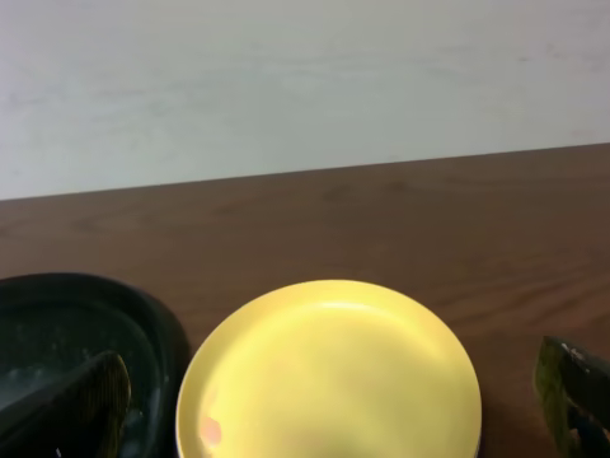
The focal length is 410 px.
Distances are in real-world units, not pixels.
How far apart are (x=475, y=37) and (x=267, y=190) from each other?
0.341 m

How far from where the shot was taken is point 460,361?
0.879 feet

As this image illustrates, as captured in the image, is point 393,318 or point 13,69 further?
point 13,69

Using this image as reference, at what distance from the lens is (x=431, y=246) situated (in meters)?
0.425

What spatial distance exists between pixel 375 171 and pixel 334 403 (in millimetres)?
394

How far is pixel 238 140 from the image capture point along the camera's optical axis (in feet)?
1.955

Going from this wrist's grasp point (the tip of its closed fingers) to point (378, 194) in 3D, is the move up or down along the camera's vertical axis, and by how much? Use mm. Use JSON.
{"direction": "up", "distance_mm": 80}

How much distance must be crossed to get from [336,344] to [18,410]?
0.260 metres

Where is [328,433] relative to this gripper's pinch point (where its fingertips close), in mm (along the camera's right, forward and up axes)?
(12, 161, -93)

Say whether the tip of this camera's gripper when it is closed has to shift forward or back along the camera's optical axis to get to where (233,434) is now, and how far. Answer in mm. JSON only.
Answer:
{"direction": "forward", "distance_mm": 167}

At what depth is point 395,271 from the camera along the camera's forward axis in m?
0.396

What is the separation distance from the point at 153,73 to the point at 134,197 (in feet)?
0.585

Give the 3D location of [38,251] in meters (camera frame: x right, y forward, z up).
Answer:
(-0.319, 0.502, -0.027)

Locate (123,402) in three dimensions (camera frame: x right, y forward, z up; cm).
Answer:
(-4.2, 9.7, -4.0)

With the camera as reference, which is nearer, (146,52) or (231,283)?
(231,283)

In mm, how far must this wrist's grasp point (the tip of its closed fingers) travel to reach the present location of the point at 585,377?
54

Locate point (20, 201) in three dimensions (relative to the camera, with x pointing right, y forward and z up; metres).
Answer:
(-0.434, 0.641, 0.042)

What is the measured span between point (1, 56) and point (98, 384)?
2.061 feet

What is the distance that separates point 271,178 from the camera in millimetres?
614

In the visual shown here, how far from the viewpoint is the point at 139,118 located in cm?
58.0

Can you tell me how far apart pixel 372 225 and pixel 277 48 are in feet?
0.859

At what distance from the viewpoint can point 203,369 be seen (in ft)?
0.956

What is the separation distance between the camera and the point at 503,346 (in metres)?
0.303

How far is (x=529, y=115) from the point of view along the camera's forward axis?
0.572 meters

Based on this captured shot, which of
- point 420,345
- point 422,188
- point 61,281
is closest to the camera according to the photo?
point 420,345

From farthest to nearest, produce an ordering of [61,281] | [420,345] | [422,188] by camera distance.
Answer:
[422,188] > [61,281] > [420,345]

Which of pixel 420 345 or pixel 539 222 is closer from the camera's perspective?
pixel 420 345
